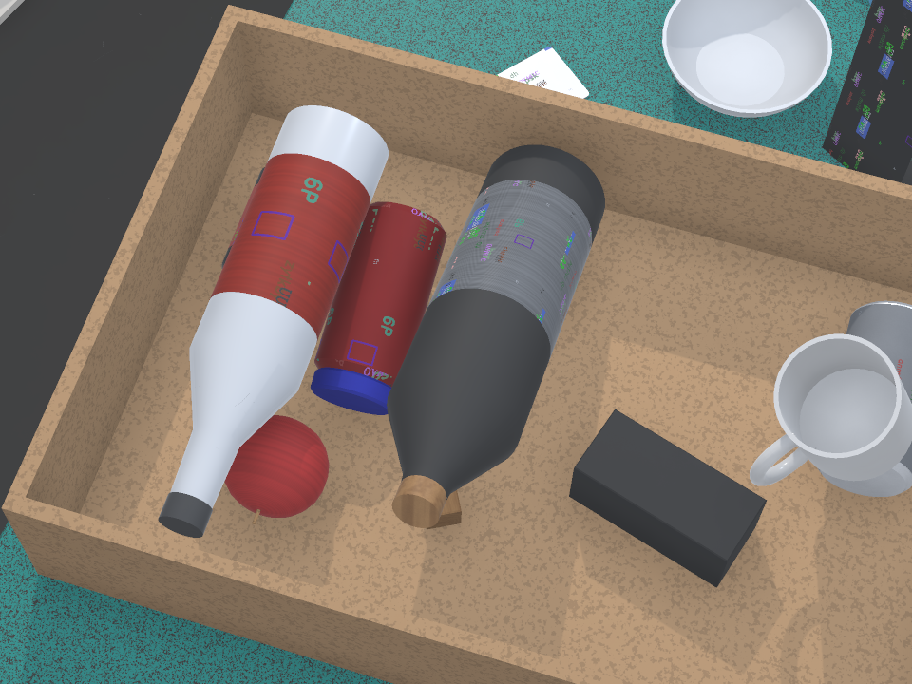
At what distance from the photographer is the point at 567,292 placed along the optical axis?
126.9cm

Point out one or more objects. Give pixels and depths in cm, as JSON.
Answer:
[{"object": "jar", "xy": [378, 307], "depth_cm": 128.1}, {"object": "box", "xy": [666, 498], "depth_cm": 124.3}]

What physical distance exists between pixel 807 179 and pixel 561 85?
244 millimetres

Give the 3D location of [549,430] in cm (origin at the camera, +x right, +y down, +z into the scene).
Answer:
(6.5, 6.2, 132.1)

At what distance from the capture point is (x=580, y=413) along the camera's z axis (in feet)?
4.353

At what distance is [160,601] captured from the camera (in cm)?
124.1

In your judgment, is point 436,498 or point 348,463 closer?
point 436,498

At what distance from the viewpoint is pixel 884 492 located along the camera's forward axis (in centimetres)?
128.2

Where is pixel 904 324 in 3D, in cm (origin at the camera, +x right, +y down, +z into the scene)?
(30.5, -1.2, 128.7)

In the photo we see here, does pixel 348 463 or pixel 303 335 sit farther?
pixel 348 463

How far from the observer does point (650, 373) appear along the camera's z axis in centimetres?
134.1

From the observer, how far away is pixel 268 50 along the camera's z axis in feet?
4.438

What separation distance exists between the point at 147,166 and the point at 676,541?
1.428 m

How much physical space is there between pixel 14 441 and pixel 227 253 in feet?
3.555

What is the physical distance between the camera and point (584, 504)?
129.3 centimetres

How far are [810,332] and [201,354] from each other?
1.450 ft

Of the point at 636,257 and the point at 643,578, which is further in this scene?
the point at 636,257

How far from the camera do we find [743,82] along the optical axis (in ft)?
4.766
